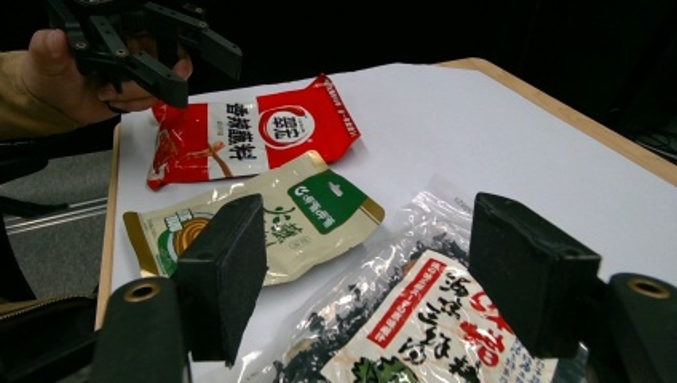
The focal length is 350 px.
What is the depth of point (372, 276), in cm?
24.5
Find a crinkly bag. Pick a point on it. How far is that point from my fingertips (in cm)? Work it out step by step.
Where the fingertips would meet: pixel (365, 211), depth ≈ 11.2 cm
Crinkly bag: pixel (227, 139), depth ≈ 37.1 cm
Forward = object depth - fingertip depth = 37.1 - 11.2 = 25.9 cm
Right of the fingertips ≈ -12.7 cm
Down from the fingertips ≈ -6.2 cm
Total distance = √(forward² + right² + down²) = √(25.9² + (-12.7)² + (-6.2)²) = 29.5 cm
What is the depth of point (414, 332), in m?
0.21
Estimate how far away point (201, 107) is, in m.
0.41
